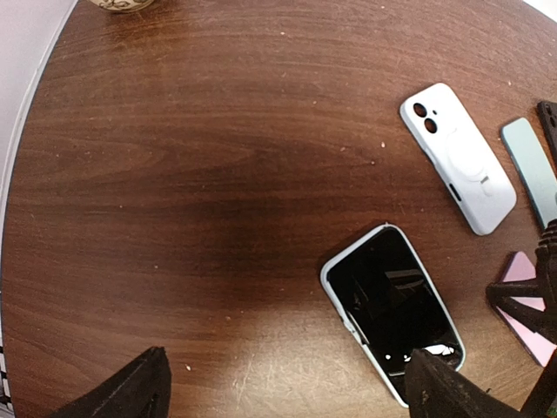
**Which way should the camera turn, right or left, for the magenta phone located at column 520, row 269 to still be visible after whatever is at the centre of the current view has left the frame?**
Right

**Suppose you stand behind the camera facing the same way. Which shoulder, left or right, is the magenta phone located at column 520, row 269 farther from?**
Left

